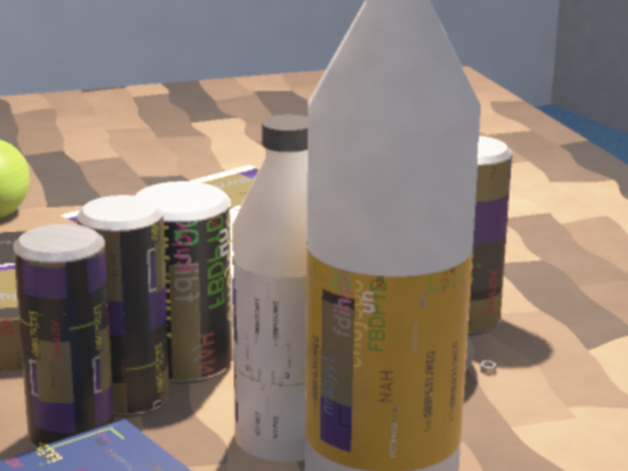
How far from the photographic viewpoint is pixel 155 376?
2.929 feet

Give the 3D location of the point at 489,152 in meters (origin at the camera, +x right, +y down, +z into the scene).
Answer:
(0.119, -0.056, 0.976)

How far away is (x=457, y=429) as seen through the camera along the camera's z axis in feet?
2.57

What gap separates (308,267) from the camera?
757 millimetres

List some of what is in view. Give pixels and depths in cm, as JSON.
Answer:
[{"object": "bottle", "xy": [272, 297], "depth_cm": 81.2}, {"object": "can", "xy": [196, 277], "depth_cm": 91.2}]

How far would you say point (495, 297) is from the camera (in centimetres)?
101.0

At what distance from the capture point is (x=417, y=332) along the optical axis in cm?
73.6

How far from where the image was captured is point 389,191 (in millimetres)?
705

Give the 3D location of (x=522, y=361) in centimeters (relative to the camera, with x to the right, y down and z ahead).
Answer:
(14.2, 8.6, 98.0)

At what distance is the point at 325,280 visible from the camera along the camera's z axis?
2.429ft

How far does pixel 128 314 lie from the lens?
867 mm
